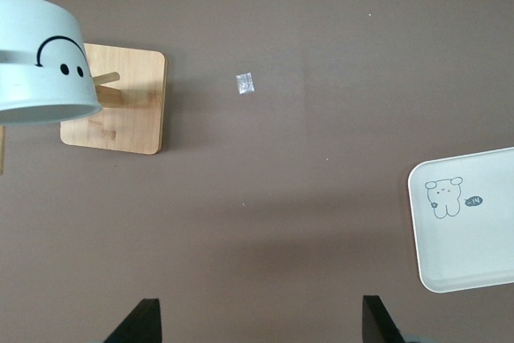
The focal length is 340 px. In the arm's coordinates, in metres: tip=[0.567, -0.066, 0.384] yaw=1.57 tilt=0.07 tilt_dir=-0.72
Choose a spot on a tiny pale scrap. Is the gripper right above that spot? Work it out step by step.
Tiny pale scrap: at (245, 84)
Where the gripper would land: (290, 179)
Error right in the image ≈ -0.069 m
Error up in the image ≈ 0.150 m
Image right, in the arm's axes = (cos(yaw), sin(yaw)) = (cos(1.57), sin(1.57)) = (0.001, 1.000)
Image up, in the arm's axes = (-sin(yaw), cos(yaw)) = (-1.000, 0.001)
Move = error right · image right + error up · image up = -0.069 · (0.001, 1.000) + 0.150 · (-1.000, 0.001) = (-0.150, -0.069) m
Target = tip + move = (0.567, -0.066) + (-0.150, -0.069) = (0.417, -0.135) m
Length of the move = √((-0.150)² + (-0.069)²) = 0.165 m
Lined up (within 0.02 m)? 0.165 ≥ 0.02, so no
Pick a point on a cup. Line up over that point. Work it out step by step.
Cup: at (39, 65)
Where the gripper would land: (290, 179)
Error right in the image ≈ -0.184 m
Error up in the image ≈ 0.135 m
Image right, in the arm's axes = (cos(yaw), sin(yaw)) = (cos(1.57), sin(1.57)) = (0.001, 1.000)
Image up, in the arm's axes = (-sin(yaw), cos(yaw)) = (-1.000, 0.001)
Move = error right · image right + error up · image up = -0.184 · (0.001, 1.000) + 0.135 · (-1.000, 0.001) = (-0.135, -0.184) m
Target = tip + move = (0.567, -0.066) + (-0.135, -0.184) = (0.432, -0.250) m
Length of the move = √((-0.135)² + (-0.184)²) = 0.228 m
Lined up before the move (within 0.02 m)? 0.228 ≥ 0.02, so no
